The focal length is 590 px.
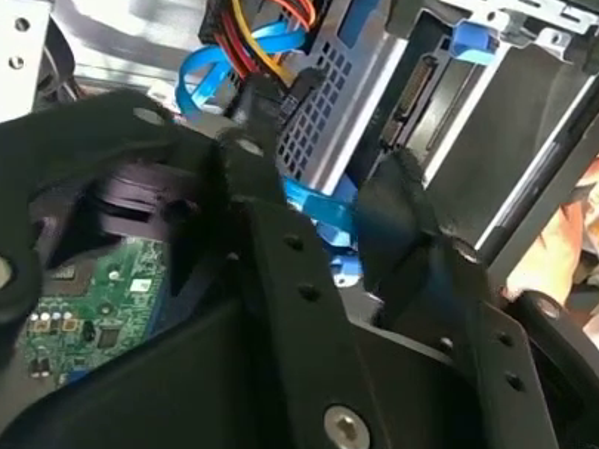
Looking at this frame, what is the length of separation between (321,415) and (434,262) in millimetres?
60

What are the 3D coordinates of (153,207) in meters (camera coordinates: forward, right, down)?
(0.108, -0.027, -0.003)

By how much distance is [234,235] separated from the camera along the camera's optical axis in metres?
0.098

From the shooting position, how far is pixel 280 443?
2.51 inches

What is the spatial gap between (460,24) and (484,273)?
0.109 meters

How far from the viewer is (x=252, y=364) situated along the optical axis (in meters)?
0.076

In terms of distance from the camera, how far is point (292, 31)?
0.234 meters

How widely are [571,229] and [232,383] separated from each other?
0.524m

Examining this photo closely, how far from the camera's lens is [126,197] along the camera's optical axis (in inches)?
4.12

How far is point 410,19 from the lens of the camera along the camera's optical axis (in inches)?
6.61

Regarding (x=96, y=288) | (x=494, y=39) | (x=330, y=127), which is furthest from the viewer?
(x=96, y=288)

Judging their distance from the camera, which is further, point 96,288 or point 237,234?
point 96,288

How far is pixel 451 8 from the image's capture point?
0.192 m

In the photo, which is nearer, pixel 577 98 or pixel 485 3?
pixel 485 3

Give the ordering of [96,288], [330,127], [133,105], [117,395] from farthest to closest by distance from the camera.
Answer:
[96,288]
[330,127]
[133,105]
[117,395]

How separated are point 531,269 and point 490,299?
1.584ft

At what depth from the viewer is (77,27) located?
296mm

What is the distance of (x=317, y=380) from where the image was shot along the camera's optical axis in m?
0.069

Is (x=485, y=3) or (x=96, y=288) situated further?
(x=96, y=288)

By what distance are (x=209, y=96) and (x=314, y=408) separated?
8.81 inches

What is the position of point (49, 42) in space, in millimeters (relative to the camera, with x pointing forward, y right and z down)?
(174, -77, -56)

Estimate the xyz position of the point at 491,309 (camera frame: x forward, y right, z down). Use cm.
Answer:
(10.5, 3.4, 1.5)

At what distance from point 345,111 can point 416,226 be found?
0.351 feet
